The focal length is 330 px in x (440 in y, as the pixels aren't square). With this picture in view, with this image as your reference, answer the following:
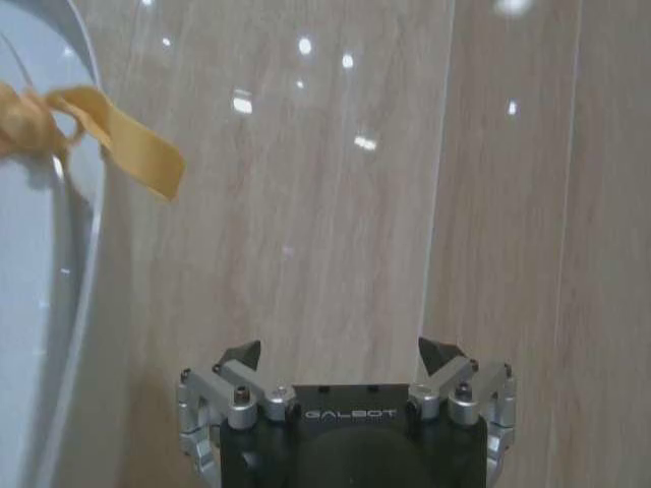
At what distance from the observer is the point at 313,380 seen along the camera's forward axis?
512 millimetres

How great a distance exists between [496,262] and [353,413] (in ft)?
1.147

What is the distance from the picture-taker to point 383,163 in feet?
1.797

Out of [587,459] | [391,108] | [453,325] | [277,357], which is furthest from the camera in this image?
[391,108]

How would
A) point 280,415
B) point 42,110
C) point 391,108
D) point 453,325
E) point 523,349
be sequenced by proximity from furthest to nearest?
point 391,108
point 453,325
point 523,349
point 42,110
point 280,415

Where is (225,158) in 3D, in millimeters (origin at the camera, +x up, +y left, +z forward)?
(106, 162, 514)

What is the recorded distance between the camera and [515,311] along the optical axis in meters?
0.373

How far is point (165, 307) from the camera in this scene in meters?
0.487

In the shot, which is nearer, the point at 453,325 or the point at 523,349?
the point at 523,349

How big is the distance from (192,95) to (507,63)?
0.466m

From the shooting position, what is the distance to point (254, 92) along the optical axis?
0.527 metres

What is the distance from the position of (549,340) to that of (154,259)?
50.7 cm

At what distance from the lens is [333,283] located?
0.525 metres

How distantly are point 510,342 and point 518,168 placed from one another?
0.164 m

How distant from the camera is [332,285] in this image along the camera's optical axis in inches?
20.65

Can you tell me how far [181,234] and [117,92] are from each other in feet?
0.609

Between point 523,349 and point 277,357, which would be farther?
point 277,357

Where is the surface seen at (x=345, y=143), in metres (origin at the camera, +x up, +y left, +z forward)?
(0.128, -0.025, 0.541)

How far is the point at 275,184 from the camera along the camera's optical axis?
1.710ft

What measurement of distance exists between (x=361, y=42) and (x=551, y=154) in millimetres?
326

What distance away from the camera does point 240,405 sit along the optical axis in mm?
127

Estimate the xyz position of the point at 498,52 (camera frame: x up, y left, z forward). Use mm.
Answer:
(217, -248, 485)

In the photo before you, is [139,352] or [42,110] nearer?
[42,110]
